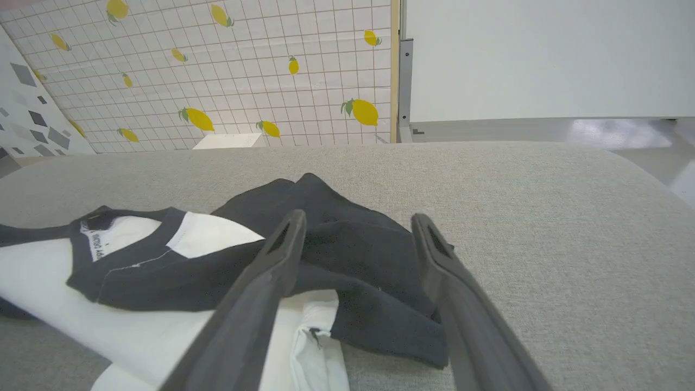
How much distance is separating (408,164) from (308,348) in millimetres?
246

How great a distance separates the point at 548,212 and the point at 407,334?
19.6 centimetres

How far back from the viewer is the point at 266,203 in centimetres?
28.6

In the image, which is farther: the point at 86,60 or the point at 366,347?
the point at 86,60

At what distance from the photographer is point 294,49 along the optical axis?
0.768m

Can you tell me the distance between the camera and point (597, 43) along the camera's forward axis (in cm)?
80.7

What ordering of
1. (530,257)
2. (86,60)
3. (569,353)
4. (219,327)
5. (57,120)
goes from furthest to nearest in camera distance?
(57,120)
(86,60)
(530,257)
(569,353)
(219,327)

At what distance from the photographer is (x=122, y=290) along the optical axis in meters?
0.183

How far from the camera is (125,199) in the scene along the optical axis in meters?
0.335

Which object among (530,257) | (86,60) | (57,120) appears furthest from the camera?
(57,120)

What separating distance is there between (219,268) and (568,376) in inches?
9.19

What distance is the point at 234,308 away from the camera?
0.220 ft

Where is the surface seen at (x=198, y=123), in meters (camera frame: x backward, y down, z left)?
(-0.971, -0.256, 0.538)

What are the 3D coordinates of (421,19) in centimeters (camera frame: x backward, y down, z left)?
(-83.8, -55.0, -23.6)

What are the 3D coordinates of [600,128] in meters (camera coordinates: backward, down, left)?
(-0.983, -0.245, -0.960)

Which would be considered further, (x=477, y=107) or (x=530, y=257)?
(x=477, y=107)

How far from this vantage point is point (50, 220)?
31.6 cm

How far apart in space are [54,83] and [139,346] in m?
1.295

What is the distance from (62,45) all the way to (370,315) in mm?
1288

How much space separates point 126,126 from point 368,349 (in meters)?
1.262

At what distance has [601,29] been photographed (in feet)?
2.568

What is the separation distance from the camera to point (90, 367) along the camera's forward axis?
0.575 ft

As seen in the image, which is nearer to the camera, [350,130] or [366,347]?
[366,347]
